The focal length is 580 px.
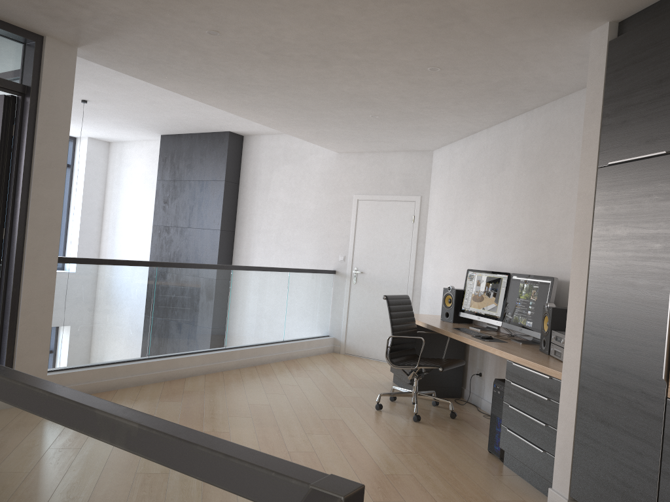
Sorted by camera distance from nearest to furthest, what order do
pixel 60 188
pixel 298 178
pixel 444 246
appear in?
1. pixel 60 188
2. pixel 444 246
3. pixel 298 178

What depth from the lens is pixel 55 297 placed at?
4.50 meters

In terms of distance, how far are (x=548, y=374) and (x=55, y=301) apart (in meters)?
3.61

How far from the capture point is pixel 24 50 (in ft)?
13.9

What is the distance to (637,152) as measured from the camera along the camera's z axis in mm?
2857

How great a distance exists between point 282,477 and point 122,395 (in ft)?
14.4

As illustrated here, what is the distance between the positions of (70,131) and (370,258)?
580 cm

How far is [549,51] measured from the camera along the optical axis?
3.66 metres

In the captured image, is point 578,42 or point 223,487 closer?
point 223,487

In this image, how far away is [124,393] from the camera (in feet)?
15.8

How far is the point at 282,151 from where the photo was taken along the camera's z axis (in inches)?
333

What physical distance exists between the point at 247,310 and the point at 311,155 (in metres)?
2.74

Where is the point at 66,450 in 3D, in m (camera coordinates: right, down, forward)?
(-0.49, 0.36, 1.06)

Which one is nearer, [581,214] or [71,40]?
[581,214]

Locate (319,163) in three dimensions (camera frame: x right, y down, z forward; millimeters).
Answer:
(-214, -1218, 8094)

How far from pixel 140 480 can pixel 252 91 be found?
4.63 metres

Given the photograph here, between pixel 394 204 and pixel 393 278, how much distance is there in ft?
3.08

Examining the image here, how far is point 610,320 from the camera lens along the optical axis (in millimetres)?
2942

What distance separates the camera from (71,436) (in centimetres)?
105

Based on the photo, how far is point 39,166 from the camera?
423 centimetres

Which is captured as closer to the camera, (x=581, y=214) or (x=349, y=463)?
(x=581, y=214)

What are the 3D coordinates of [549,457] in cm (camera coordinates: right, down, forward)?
(123, 119, 334)

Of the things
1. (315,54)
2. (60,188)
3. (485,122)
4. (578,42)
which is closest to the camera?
(578,42)
